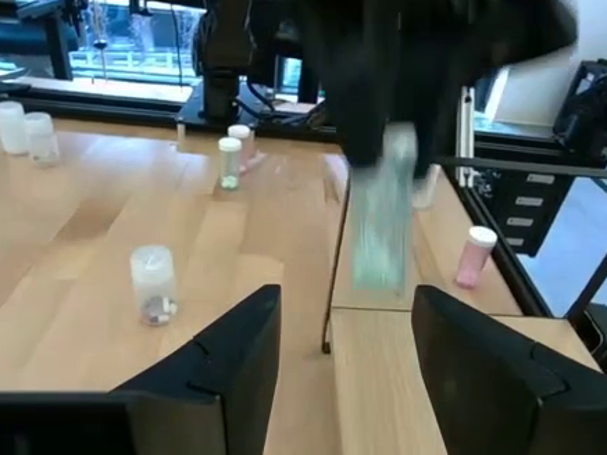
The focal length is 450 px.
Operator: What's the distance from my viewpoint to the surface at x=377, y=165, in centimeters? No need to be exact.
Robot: approx. 17 centimeters
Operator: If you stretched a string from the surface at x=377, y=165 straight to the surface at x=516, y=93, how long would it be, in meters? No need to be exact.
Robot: approx. 3.58 meters
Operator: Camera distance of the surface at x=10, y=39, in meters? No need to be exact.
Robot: approx. 2.50 meters
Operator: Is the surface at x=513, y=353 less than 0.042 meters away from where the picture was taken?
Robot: no
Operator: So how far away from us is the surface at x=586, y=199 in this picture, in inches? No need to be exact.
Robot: approx. 97 inches
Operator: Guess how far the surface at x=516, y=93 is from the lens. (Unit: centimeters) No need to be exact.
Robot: approx. 327 centimeters
